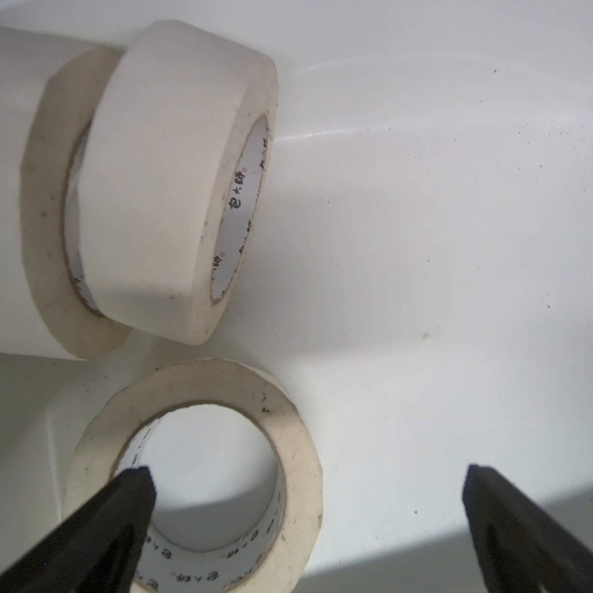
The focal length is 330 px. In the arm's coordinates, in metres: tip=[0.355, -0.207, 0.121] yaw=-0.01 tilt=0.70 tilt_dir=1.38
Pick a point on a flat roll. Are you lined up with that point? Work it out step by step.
Flat roll: at (292, 442)
Where the gripper would land if lowered straight down: (283, 437)
Error right in the image ≈ 0.005 m
Error up in the image ≈ -0.002 m
Image right, in the arm's axes = (cos(yaw), sin(yaw)) = (cos(-0.01), sin(-0.01)) = (1.000, -0.010)
Image up, in the arm's axes = (-sin(yaw), cos(yaw)) = (0.010, 1.000)
Move = error right · image right + error up · image up = 0.005 · (1.000, -0.010) + (-0.002) · (0.010, 1.000) = (0.005, -0.002) m
New position = tip + move = (0.355, -0.207) + (0.005, -0.002) = (0.360, -0.209) m
Length of the move = √(0.005² + (-0.002)²) = 0.005 m
Lined up (within 0.02 m)? 0.005 < 0.02, so yes
